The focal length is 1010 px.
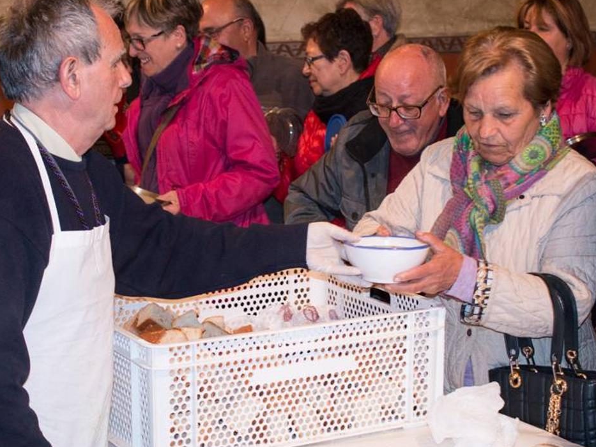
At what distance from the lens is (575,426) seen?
2093mm

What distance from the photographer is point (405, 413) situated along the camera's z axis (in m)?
2.04

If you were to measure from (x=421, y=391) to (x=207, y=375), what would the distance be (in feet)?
1.59

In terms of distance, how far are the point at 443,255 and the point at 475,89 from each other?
0.52 metres

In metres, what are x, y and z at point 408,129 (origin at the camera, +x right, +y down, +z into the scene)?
(0.32, -0.28, 2.98)

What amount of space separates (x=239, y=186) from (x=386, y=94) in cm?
61

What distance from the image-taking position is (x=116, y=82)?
181 cm

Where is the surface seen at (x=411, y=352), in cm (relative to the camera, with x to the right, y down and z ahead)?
(22, 25, 200)

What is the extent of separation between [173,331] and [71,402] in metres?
0.27

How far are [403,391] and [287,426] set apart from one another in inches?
10.2

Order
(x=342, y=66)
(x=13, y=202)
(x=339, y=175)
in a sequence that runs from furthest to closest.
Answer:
(x=342, y=66)
(x=339, y=175)
(x=13, y=202)

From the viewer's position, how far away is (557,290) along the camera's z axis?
7.22ft

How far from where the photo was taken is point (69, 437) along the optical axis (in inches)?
70.1

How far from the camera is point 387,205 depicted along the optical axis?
2700 millimetres

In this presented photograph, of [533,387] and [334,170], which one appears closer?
[533,387]

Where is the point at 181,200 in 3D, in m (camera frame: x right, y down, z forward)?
(-0.38, -0.08, 3.26)

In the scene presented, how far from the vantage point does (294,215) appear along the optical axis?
325cm

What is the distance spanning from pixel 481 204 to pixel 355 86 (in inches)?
57.4

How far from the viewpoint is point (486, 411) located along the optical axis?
194 cm

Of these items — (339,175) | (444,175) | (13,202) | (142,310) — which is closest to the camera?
(13,202)

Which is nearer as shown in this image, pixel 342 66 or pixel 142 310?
pixel 142 310

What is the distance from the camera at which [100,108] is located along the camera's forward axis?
5.89ft

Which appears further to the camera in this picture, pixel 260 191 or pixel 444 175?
pixel 260 191
